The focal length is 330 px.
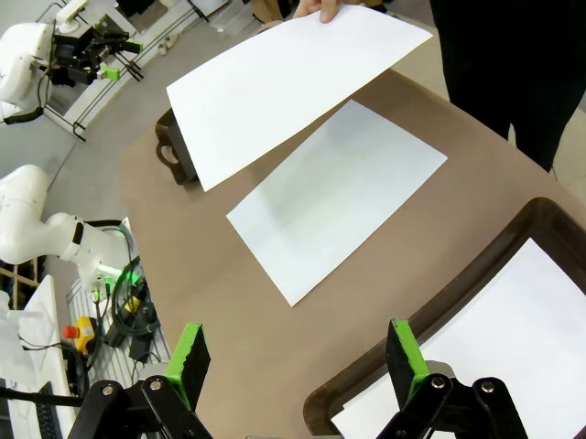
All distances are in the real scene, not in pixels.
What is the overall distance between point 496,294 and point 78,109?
4667 mm

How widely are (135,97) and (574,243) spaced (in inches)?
151.98

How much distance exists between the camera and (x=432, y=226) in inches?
15.39

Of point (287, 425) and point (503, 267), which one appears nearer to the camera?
point (503, 267)

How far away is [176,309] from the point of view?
0.52 meters

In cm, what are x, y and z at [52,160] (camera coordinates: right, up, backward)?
(-321.8, 92.7, -349.1)

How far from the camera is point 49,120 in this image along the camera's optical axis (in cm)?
322.6

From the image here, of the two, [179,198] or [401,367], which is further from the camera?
[179,198]

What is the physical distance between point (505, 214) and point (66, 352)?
1.13 metres

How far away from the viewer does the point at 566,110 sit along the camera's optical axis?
477 millimetres

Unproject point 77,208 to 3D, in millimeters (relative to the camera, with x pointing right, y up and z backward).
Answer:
(-2156, 219, -2782)

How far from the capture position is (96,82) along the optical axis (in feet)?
11.12

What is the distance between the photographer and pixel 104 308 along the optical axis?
763 mm

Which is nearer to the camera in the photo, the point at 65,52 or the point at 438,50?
the point at 65,52

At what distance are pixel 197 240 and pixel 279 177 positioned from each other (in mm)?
182

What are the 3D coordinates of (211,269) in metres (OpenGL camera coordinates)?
(-0.136, -0.064, -0.523)

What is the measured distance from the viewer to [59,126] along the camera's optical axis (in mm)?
3364

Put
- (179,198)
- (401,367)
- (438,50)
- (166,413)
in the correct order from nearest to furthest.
(166,413)
(401,367)
(179,198)
(438,50)

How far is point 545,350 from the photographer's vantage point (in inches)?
10.51

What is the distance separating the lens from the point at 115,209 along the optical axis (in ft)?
7.79

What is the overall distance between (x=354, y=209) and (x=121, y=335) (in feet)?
2.19

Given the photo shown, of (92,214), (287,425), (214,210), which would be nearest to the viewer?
(287,425)

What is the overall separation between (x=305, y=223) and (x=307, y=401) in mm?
244
